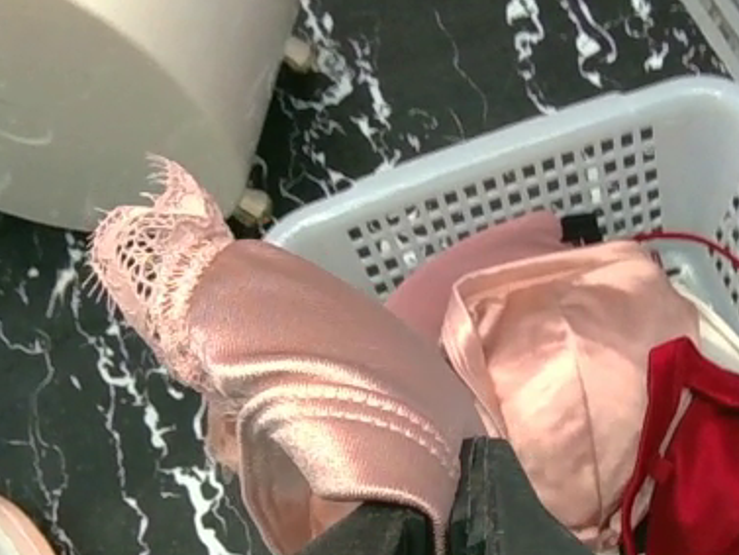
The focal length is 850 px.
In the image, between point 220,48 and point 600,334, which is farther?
point 220,48

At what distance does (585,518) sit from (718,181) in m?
0.189

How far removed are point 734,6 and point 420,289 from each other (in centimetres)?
31.1

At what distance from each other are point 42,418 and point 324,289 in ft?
1.487

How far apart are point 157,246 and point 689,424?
27.6 centimetres

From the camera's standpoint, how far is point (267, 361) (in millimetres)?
133

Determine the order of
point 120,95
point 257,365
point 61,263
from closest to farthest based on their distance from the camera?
1. point 257,365
2. point 120,95
3. point 61,263

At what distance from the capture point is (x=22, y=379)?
1.852 ft

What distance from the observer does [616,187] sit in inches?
17.26

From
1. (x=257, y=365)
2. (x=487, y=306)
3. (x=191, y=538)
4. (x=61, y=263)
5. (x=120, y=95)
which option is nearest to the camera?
(x=257, y=365)

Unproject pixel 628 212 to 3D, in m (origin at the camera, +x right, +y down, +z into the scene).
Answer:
(0.139, -0.035, 0.447)

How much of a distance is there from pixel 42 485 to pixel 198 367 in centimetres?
43.0

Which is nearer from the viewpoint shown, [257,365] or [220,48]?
[257,365]

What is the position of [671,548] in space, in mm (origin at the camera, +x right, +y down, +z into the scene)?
(129, 115, 340)

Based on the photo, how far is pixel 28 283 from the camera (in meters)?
0.602

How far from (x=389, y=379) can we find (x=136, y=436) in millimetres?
418

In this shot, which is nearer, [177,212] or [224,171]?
[177,212]

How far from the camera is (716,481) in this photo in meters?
0.336

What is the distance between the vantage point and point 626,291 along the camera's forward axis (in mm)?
392

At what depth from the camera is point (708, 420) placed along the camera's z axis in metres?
0.355

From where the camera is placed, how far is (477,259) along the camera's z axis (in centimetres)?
44.1

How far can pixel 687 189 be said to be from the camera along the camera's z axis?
17.11 inches

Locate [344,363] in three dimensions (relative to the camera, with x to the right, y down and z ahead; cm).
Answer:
(-0.4, 1.4, 13.4)
